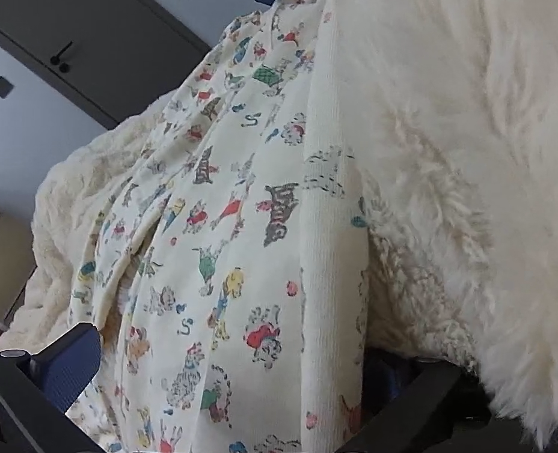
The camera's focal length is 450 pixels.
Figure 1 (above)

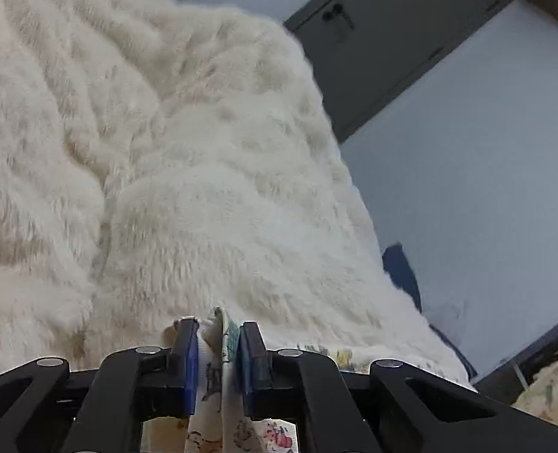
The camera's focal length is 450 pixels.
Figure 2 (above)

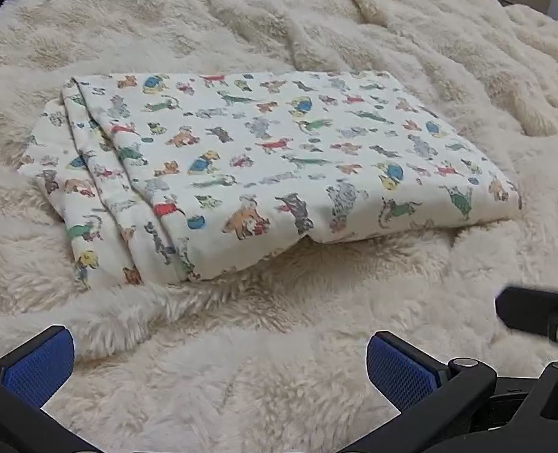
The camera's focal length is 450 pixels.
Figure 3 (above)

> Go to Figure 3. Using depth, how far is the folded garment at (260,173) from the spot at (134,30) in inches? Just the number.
12.8
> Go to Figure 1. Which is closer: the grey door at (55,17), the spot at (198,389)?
spot at (198,389)
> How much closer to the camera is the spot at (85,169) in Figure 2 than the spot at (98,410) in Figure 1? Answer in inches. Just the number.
3.6
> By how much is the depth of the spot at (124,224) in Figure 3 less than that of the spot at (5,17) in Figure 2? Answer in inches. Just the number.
4.0
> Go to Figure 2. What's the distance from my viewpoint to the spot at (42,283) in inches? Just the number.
7.9
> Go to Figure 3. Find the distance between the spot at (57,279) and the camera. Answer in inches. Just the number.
7.7
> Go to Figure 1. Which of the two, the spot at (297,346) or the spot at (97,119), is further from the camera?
spot at (97,119)
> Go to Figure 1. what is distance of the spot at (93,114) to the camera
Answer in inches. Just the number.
82.2
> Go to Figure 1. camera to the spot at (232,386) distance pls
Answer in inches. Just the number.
5.5
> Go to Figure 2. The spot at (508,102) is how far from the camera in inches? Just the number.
82.2
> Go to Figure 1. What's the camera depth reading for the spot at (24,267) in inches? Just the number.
60.8
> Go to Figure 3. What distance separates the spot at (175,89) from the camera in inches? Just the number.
13.1
